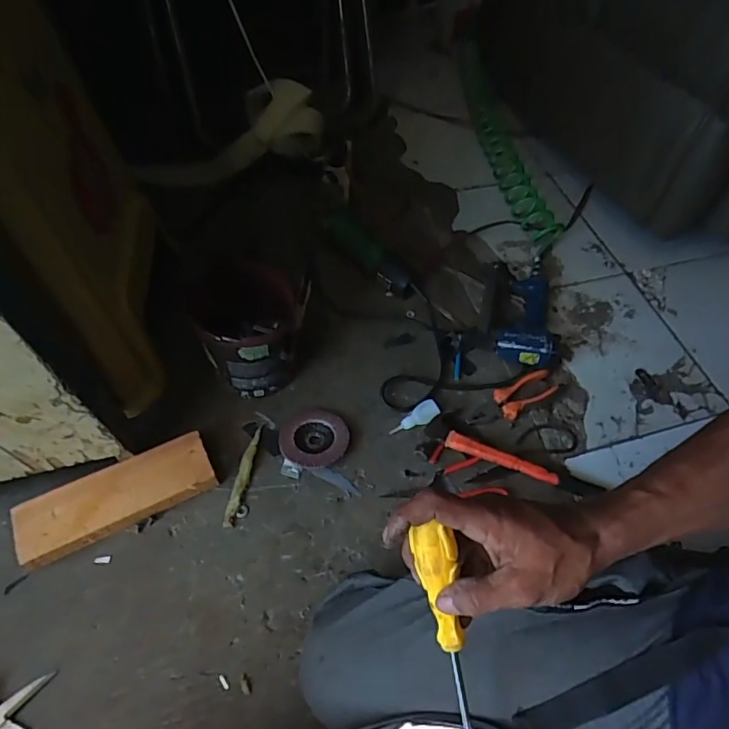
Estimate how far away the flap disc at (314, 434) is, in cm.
74.2
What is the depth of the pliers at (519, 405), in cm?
79.2
